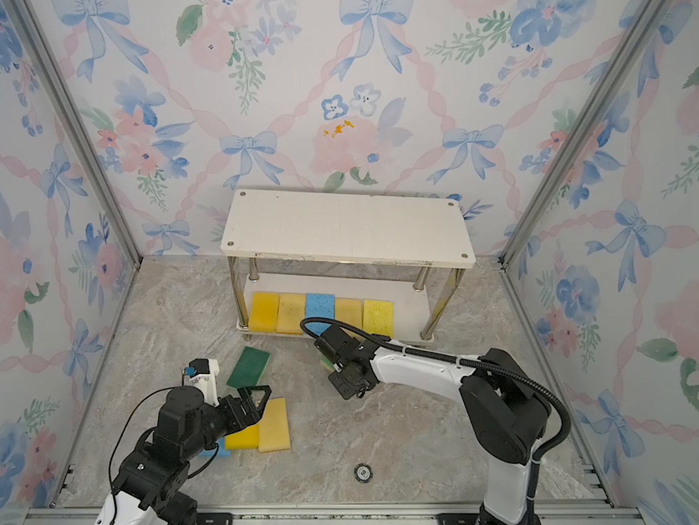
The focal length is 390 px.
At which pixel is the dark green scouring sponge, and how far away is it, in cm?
(251, 362), 98.0 cm
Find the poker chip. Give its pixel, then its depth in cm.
(362, 473), 83.0 cm
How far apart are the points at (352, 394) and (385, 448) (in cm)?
15.1
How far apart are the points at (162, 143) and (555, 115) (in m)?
0.953
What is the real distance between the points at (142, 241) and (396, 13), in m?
0.904
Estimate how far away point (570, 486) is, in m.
0.818
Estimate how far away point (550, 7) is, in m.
0.759
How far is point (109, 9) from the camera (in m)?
0.762
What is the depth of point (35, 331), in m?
0.784
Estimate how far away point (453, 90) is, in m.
0.884
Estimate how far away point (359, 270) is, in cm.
121.3
